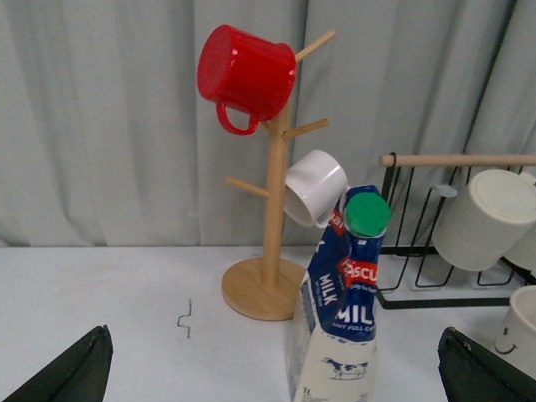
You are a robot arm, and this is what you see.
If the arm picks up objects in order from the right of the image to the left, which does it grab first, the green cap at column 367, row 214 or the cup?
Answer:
the green cap
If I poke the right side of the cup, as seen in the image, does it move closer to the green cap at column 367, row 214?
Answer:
no
